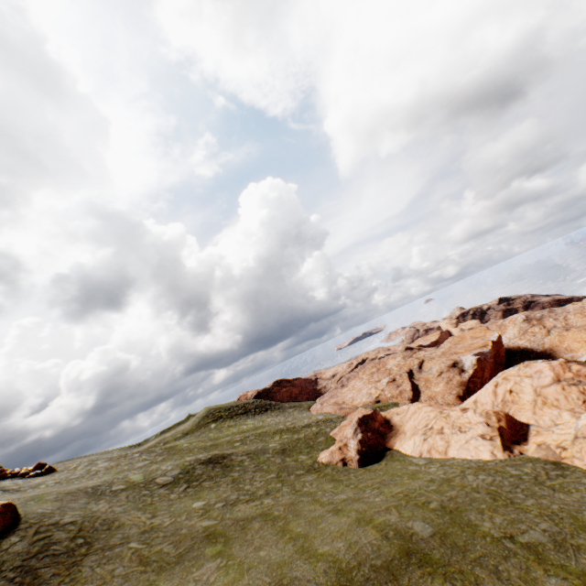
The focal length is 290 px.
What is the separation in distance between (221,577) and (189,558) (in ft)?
9.54

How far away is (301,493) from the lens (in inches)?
814

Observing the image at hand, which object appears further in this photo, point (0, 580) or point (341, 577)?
point (0, 580)

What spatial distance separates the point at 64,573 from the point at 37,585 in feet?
3.14

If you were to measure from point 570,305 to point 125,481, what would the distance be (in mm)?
85200

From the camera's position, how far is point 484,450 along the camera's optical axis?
68.9 feet

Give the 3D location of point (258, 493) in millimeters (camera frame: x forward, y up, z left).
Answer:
(21641, -14776, 2536)

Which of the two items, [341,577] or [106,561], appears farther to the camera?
[106,561]

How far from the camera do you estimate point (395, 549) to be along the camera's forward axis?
11.8 meters

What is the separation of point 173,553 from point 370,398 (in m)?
41.0

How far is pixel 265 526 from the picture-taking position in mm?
15953

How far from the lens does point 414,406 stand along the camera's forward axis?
113ft

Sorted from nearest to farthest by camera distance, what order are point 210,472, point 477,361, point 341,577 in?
point 341,577, point 210,472, point 477,361

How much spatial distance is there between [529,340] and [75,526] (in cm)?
7651

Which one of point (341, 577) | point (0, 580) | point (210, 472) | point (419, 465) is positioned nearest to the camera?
point (341, 577)

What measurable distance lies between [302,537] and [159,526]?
29.2ft

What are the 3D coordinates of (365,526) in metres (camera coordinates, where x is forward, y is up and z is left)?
(13.48, -10.72, -3.35)

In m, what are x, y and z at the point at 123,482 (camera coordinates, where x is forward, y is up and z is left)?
(23.48, -15.23, 13.61)

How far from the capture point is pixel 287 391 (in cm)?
7794

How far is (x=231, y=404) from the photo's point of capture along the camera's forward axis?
68.4 meters

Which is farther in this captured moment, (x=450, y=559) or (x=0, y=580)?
(x=0, y=580)

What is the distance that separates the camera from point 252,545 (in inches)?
560

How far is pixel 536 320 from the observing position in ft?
213
